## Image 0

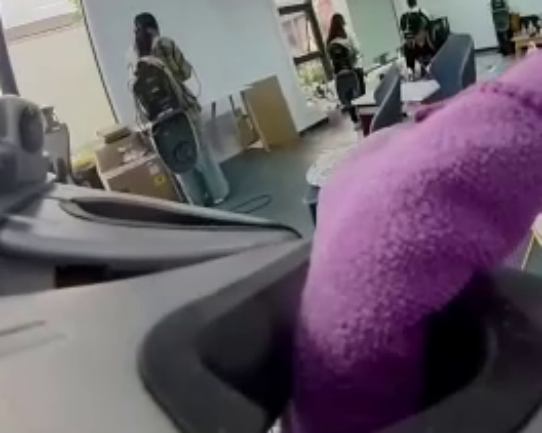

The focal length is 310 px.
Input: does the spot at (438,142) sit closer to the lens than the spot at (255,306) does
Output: Yes
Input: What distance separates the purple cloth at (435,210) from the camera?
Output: Approx. 62mm
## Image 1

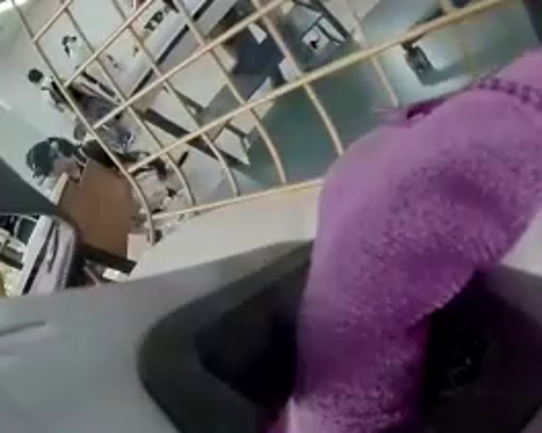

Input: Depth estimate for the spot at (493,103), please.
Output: Approx. 54mm
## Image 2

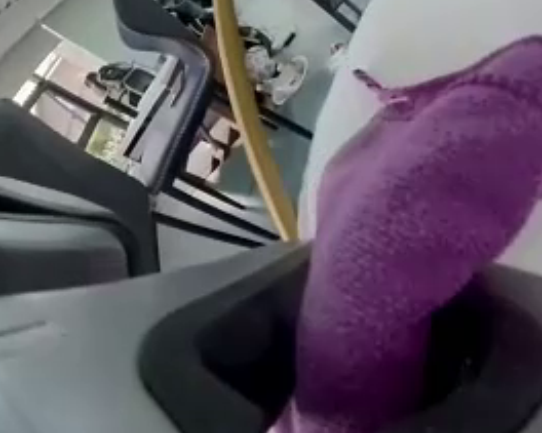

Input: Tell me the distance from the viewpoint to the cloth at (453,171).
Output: Approx. 57mm
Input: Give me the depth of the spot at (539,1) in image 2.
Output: Approx. 77mm
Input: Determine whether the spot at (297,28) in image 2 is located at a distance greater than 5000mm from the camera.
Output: No
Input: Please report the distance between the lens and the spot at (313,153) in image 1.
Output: Approx. 881mm
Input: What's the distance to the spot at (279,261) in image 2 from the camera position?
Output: Approx. 103mm
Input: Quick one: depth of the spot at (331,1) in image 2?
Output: Approx. 912mm
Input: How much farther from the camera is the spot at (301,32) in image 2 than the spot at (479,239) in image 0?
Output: 1921mm
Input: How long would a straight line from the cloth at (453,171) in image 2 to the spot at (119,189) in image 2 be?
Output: Approx. 778mm
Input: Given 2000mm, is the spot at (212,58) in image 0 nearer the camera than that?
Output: No
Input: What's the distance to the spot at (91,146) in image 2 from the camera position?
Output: Approx. 3674mm
